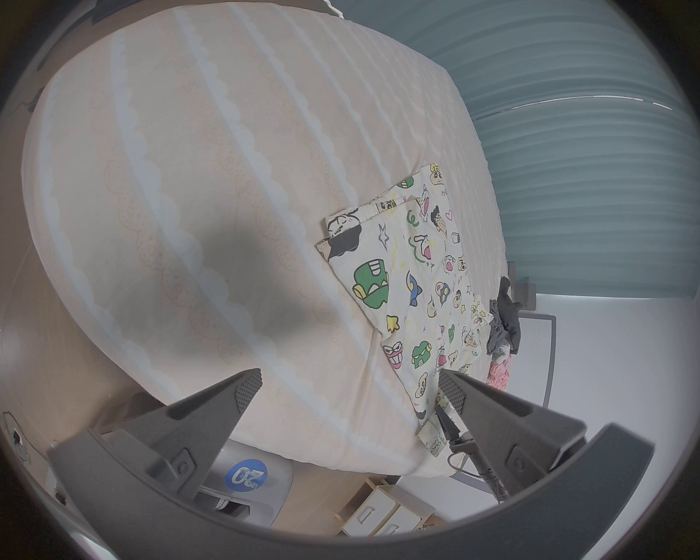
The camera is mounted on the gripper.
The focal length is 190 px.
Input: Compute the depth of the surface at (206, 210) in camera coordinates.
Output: Roughly 10.5 centimetres
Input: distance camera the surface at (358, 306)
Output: Roughly 19.5 centimetres
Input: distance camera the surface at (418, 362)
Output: Roughly 27.3 centimetres
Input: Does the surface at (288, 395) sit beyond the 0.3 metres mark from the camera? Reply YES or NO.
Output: NO
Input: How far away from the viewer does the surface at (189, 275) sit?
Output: Roughly 9.9 centimetres
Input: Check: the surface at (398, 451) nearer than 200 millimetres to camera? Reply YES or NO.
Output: NO
